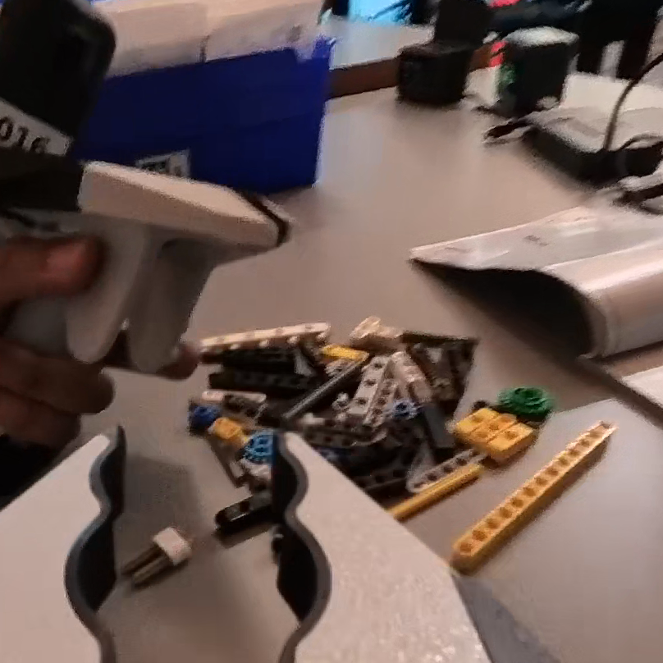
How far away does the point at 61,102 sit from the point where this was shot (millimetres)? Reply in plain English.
The estimated depth of the point at 61,102 from the camera is 294 millimetres.
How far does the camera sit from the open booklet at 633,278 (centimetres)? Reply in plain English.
Along the camera's viewing axis, the open booklet at 633,278 is 35.5 centimetres out.
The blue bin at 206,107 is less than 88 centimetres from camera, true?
Yes.
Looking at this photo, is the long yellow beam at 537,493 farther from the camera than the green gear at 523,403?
No.
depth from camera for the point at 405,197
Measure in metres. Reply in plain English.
Relative to the camera, the point at 405,197 sits at a depth of 0.581 metres.
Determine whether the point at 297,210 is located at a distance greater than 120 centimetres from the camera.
No.
